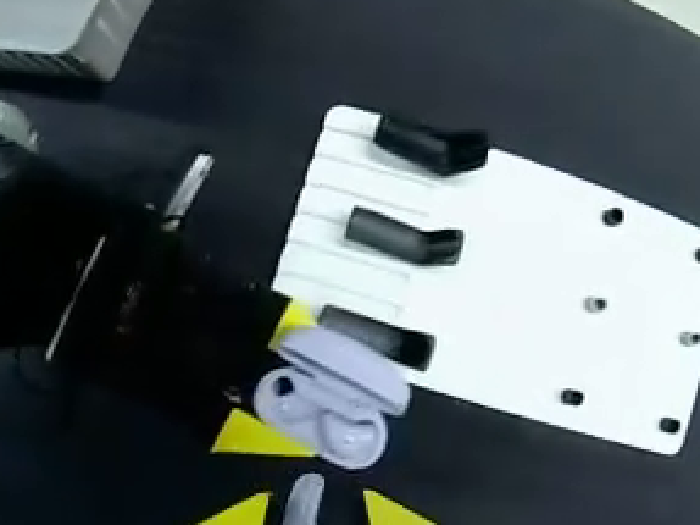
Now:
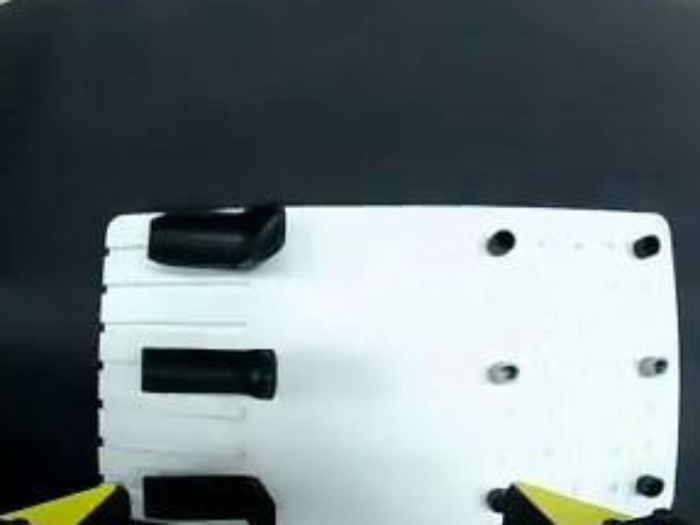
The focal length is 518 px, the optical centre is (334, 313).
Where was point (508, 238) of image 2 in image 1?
[619, 215]
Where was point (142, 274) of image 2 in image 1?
[350, 154]
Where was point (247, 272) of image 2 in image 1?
[440, 177]
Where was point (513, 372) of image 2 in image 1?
[601, 305]
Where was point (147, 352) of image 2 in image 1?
[358, 209]
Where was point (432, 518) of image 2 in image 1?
[520, 396]
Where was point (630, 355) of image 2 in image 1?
[676, 327]
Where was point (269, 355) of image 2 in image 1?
[458, 234]
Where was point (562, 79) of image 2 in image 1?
[676, 120]
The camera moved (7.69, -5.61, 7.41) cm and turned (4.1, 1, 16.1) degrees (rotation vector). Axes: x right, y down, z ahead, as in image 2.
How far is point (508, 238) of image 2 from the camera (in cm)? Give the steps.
Match in image 1: (619, 215)
Lens distortion: too large to triangulate
Depth by eye ≈ 22.9 cm
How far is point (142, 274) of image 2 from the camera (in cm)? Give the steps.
Match in image 1: (350, 154)
Lens distortion: too large to triangulate
Depth by eye ≈ 24.8 cm
